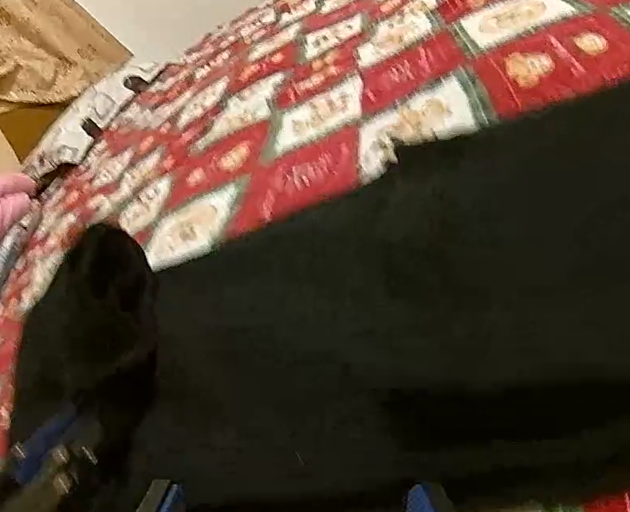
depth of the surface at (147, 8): 210.9 centimeters
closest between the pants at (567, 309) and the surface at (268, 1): the pants at (567, 309)
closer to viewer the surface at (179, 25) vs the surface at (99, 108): the surface at (99, 108)
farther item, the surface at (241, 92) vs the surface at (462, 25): the surface at (241, 92)
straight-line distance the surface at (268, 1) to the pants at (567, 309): 136.0 centimeters
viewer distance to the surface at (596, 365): 11.6 centimeters
